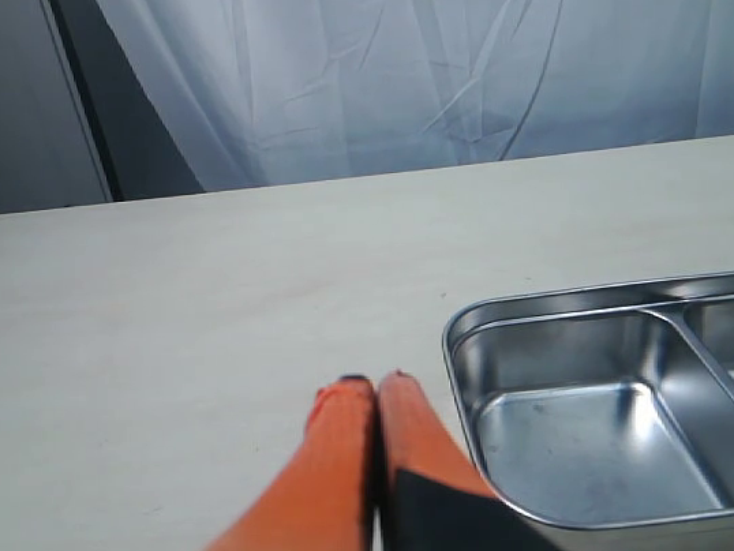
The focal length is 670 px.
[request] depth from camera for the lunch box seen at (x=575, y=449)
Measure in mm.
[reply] 359 millimeters
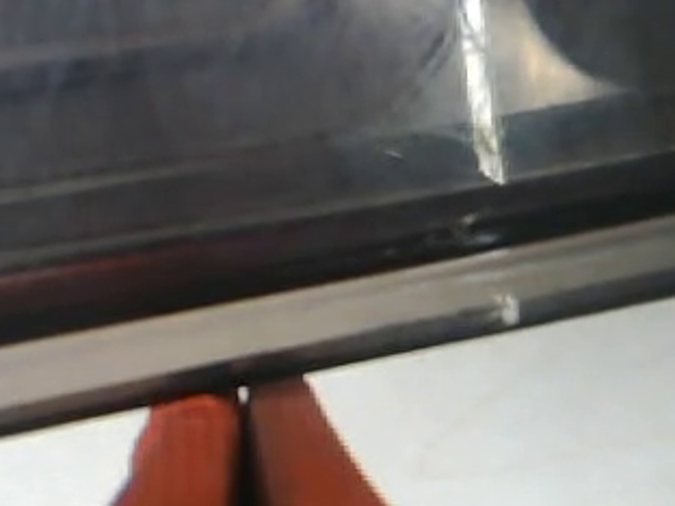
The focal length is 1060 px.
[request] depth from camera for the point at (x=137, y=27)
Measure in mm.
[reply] 172 millimeters
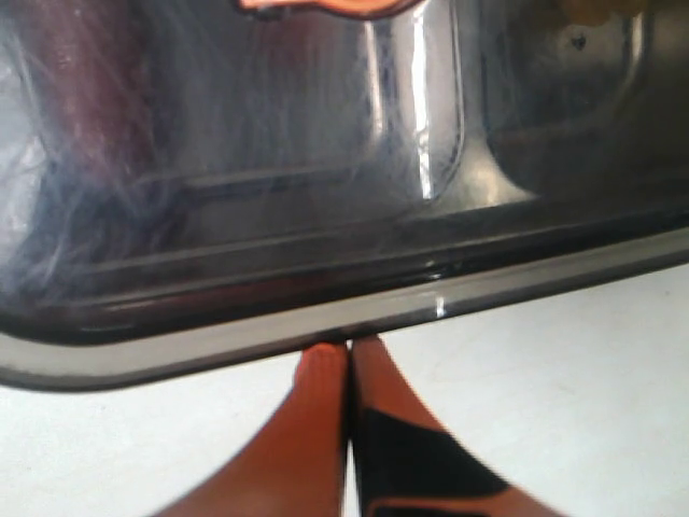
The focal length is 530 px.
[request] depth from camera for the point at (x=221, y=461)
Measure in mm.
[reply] 195 millimeters
